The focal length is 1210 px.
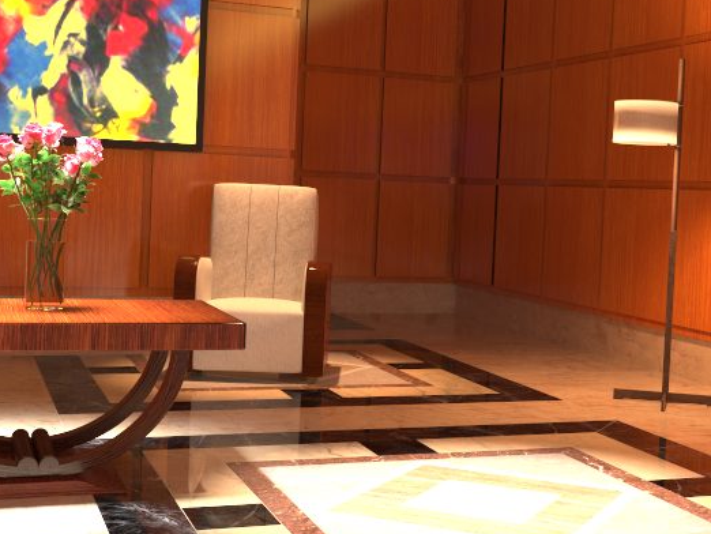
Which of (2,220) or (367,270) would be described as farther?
(367,270)

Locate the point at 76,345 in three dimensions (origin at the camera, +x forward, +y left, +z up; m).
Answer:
(3.63, 0.81, -0.23)

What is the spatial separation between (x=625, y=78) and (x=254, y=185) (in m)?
2.37

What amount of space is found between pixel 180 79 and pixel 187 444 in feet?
9.00

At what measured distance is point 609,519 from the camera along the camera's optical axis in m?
3.61

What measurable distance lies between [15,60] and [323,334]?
2.17 meters

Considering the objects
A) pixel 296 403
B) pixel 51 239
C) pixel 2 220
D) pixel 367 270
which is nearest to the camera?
pixel 51 239

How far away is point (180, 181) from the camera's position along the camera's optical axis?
6.77 metres

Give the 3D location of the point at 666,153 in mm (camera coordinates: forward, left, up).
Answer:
(6677, -1756, 642)

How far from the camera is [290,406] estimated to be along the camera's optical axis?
211 inches

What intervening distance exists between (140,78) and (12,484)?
11.0ft

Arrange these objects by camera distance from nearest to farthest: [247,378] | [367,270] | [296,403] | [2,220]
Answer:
[296,403] < [247,378] < [2,220] < [367,270]

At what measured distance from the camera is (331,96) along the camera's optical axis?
9250mm

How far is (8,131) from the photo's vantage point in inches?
253

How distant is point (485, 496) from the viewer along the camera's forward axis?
3856mm

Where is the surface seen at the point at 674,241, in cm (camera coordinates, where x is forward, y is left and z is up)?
(567, -153, 12)

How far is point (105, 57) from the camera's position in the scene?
257 inches

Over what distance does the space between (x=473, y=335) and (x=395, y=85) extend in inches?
89.6

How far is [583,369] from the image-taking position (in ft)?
22.2

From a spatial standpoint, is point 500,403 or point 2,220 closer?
point 500,403

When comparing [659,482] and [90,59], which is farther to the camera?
[90,59]

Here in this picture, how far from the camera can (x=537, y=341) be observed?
26.4 feet

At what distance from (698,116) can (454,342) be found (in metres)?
2.29
